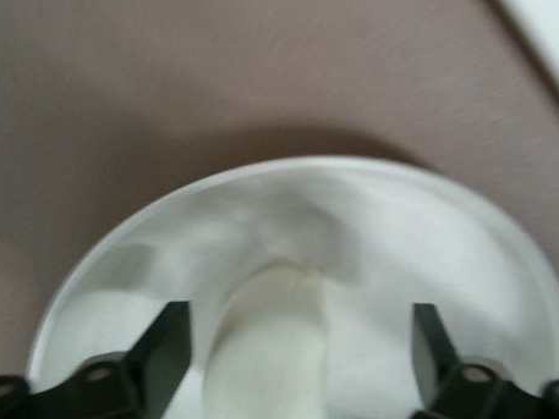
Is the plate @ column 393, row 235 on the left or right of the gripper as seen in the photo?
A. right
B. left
A
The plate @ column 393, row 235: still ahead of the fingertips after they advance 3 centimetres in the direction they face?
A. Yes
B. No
B
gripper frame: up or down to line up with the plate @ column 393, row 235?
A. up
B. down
A
